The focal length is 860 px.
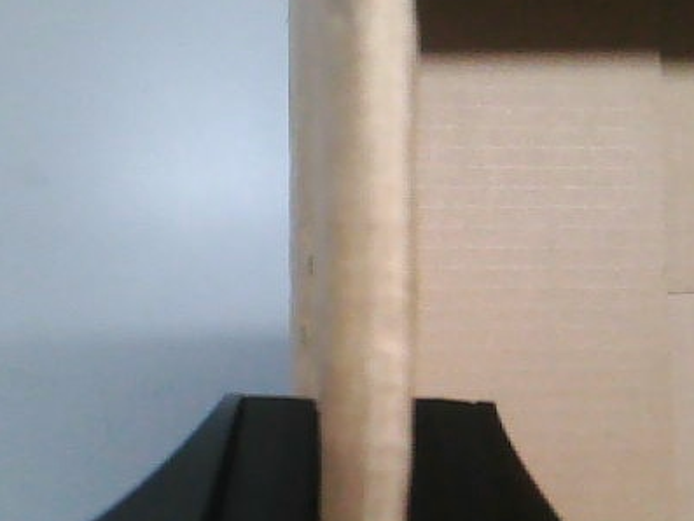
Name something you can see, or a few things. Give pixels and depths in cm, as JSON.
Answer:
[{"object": "brown cardboard box", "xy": [673, 249], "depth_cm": 32.4}]

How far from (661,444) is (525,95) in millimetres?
139

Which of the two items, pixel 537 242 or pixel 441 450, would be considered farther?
pixel 537 242

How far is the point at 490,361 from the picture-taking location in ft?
1.030

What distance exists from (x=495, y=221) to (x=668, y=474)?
116 mm

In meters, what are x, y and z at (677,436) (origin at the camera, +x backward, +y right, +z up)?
(-0.320, 0.122, -0.065)

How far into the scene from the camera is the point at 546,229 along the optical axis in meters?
0.310

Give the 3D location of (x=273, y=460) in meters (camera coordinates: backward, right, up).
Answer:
(-0.097, -0.008, -0.023)

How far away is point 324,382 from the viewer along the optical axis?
98 millimetres

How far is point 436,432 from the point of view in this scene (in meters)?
0.103

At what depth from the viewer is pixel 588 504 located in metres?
0.325

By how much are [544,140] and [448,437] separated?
0.223 metres

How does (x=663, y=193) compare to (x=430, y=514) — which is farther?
(x=663, y=193)

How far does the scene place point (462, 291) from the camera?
1.040ft

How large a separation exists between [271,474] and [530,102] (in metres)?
0.236

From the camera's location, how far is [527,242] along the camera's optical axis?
31.0 centimetres

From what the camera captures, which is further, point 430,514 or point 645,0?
point 645,0

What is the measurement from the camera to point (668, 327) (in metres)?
0.325
